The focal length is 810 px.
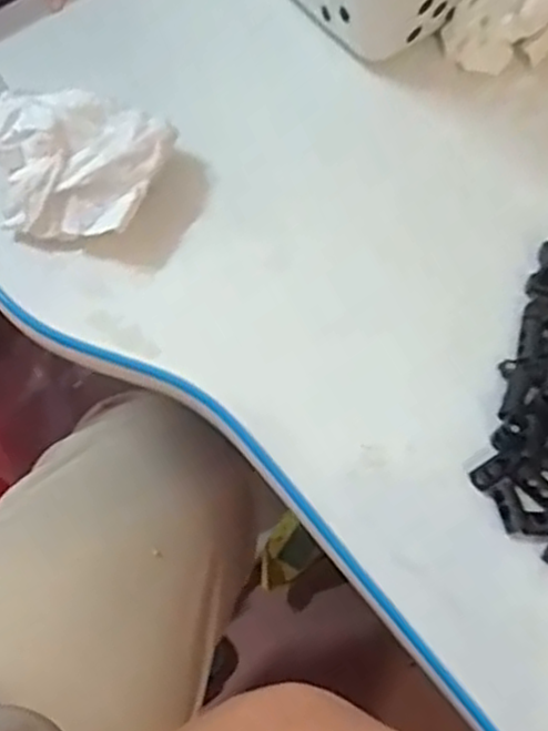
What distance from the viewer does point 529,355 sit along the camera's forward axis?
33.0 cm

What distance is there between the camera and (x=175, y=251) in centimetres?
34.6

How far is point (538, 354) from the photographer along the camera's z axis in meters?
0.330

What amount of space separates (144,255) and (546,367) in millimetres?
166

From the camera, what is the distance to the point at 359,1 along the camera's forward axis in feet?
1.227

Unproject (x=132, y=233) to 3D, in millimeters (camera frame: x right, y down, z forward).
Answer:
(-60, -52, 348)

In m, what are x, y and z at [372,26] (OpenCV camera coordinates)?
(0.040, -0.141, 0.381)

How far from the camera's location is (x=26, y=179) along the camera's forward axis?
331mm

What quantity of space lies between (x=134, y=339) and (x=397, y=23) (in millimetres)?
179

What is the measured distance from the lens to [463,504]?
30.4 cm

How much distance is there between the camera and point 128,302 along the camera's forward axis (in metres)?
0.335

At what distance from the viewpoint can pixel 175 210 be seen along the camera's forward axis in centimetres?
35.4

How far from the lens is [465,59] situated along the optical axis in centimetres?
39.7

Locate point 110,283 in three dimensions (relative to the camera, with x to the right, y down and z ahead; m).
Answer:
(-0.068, -0.032, 0.338)
